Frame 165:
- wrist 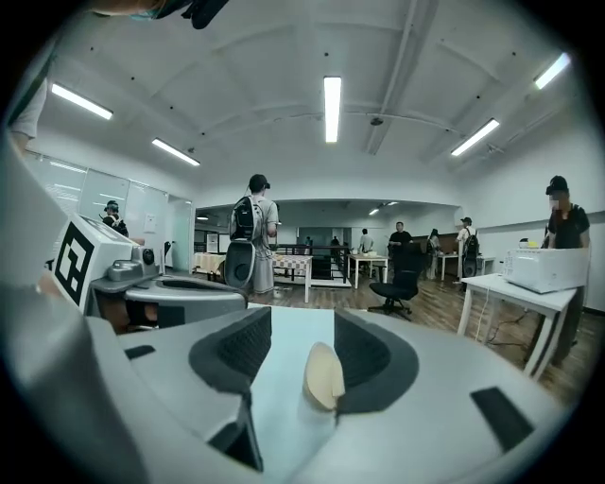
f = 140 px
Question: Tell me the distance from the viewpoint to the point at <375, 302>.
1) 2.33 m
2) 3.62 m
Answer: 1) 2.33 m

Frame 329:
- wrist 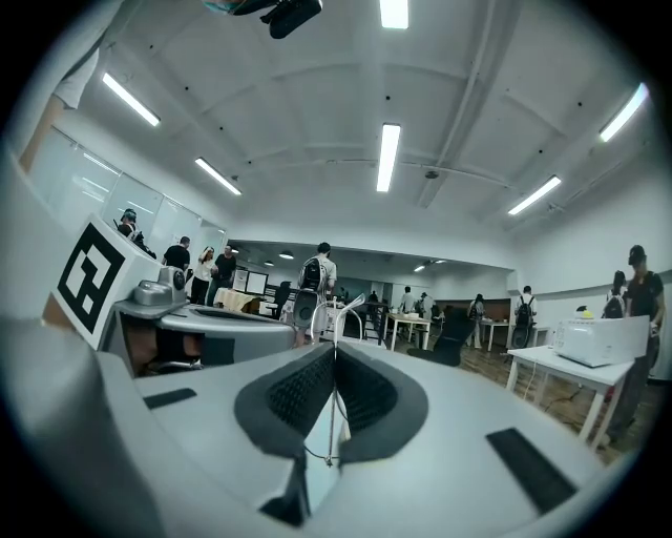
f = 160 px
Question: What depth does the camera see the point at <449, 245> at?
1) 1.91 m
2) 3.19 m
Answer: 2) 3.19 m

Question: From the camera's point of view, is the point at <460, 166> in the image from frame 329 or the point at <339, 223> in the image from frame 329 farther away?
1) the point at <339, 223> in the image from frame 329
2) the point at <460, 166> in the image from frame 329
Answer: 1) the point at <339, 223> in the image from frame 329

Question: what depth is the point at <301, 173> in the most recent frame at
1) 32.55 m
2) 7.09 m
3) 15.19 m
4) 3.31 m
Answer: 4) 3.31 m

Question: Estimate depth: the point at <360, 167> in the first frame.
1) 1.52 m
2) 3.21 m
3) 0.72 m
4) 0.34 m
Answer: 2) 3.21 m

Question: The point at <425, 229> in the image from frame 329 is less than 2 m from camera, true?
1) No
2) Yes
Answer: 1) No

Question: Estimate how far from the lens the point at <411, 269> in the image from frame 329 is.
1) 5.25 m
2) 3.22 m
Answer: 1) 5.25 m

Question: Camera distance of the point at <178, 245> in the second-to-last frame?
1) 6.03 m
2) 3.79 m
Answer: 2) 3.79 m

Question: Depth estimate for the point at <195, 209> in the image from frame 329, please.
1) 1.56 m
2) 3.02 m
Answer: 2) 3.02 m

